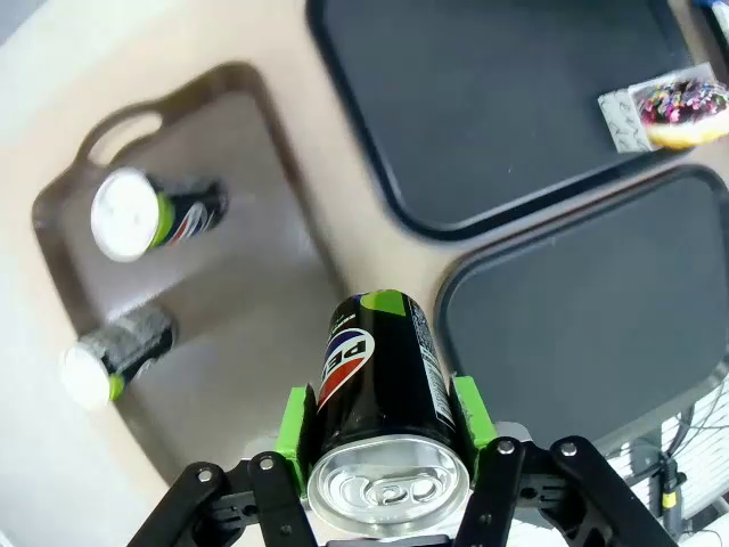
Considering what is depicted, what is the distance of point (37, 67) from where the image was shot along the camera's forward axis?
307mm

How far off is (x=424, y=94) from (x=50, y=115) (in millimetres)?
379

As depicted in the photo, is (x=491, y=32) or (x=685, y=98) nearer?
(x=685, y=98)

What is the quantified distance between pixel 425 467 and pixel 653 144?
300 mm

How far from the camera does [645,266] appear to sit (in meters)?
0.329

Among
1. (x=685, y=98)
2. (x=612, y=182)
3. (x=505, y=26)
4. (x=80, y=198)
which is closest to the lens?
(x=685, y=98)

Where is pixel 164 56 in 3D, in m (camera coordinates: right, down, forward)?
(-0.180, -0.202, 0.306)

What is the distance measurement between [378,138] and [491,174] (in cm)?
9.6

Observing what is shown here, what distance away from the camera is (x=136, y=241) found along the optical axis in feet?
0.734

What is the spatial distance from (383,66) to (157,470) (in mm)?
459

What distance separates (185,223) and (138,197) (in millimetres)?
45

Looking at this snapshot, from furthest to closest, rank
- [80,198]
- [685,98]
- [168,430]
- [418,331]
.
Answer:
[168,430] → [80,198] → [685,98] → [418,331]

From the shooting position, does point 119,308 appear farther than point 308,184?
Yes

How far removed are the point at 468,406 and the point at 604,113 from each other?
0.306 metres

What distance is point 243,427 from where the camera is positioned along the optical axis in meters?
0.386

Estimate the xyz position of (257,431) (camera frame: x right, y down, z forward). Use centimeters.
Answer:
(-10.6, 15.2, 38.6)

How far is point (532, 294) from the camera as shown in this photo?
1.118 feet

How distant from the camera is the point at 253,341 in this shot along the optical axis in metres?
0.362

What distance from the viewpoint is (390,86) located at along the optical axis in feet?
1.000

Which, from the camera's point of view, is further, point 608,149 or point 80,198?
point 80,198

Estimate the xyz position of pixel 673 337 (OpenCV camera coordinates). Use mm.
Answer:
(325, 61, 345)

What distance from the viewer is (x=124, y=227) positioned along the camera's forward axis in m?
0.222

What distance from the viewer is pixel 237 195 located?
0.332 meters
